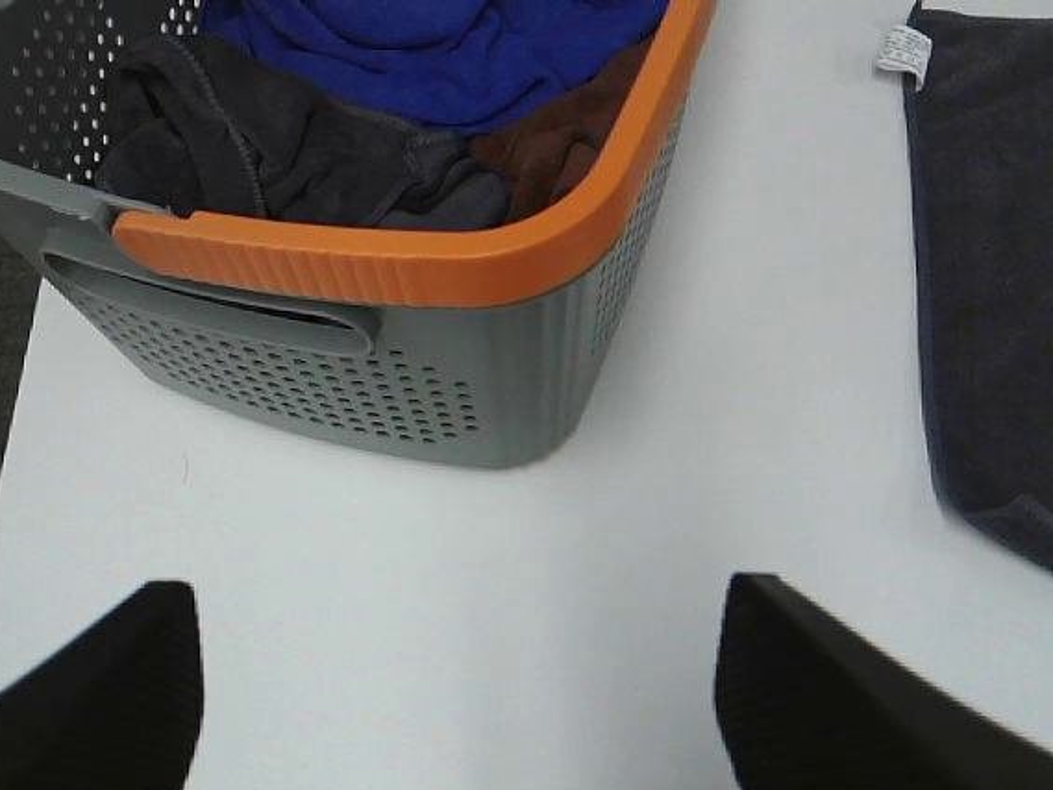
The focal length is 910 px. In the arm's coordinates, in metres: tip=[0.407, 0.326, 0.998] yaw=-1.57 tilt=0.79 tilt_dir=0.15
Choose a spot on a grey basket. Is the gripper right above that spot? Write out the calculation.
Grey basket: pixel (467, 387)
Where the gripper would land: (537, 755)
Error right in the image ~ -0.019 m
Error up in the image ~ 0.119 m
Image right, in the arm's axes = (cos(yaw), sin(yaw)) = (cos(-1.57), sin(-1.57)) = (0.001, -1.000)
Image up, in the arm's axes = (-sin(yaw), cos(yaw)) = (1.000, 0.001)
Move = error right * image right + error up * image up = -0.019 * (0.001, -1.000) + 0.119 * (1.000, 0.001) = (0.119, 0.019) m
New position = tip + move = (0.407, 0.326) + (0.119, 0.019) = (0.526, 0.345) m
Length of the move = sqrt(0.119**2 + 0.019**2) = 0.121 m
Lined up (within 0.02 m)? 0.121 >= 0.02, so no
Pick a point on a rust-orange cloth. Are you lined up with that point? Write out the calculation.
Rust-orange cloth: pixel (545, 152)
Where the gripper would land: (537, 755)
Error right in the image ~ 0.012 m
Error up in the image ~ 0.221 m
Image right, in the arm's axes = (cos(yaw), sin(yaw)) = (cos(-1.57), sin(-1.57)) = (0.001, -1.000)
Image up, in the arm's axes = (-sin(yaw), cos(yaw)) = (1.000, 0.001)
Move = error right * image right + error up * image up = 0.012 * (0.001, -1.000) + 0.221 * (1.000, 0.001) = (0.221, -0.012) m
New position = tip + move = (0.407, 0.326) + (0.221, -0.012) = (0.628, 0.314) m
Length of the move = sqrt(0.221**2 + (-0.012)**2) = 0.221 m
Lined up (within 0.02 m)? 0.221 >= 0.02, so no
